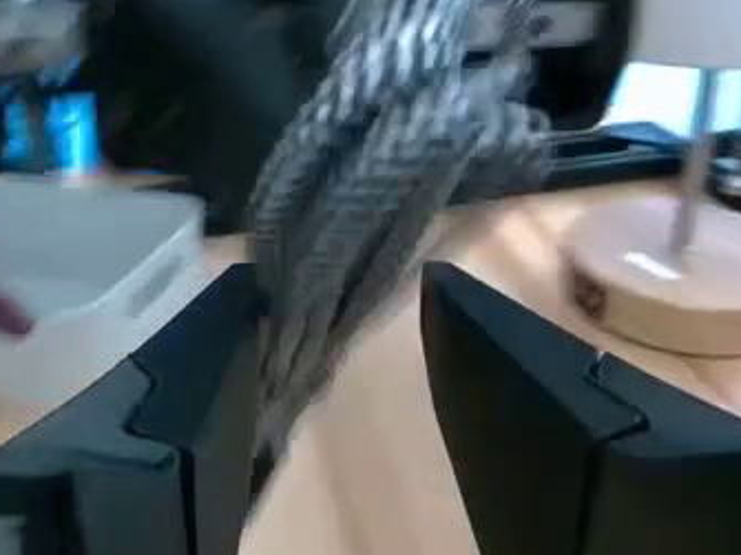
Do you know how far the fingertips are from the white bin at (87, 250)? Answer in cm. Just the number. 43.6
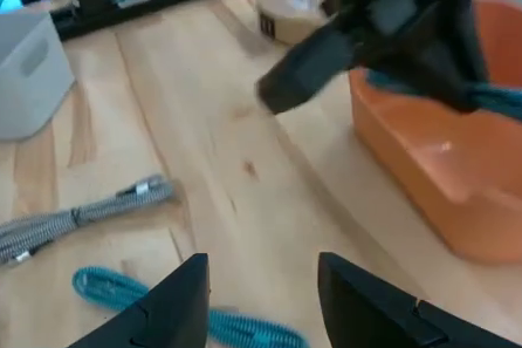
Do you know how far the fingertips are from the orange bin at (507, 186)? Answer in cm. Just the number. 26.2
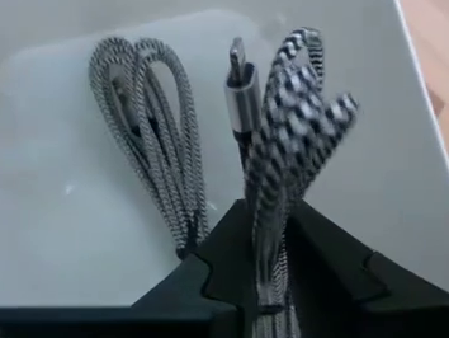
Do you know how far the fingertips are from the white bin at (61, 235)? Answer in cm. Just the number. 9.7
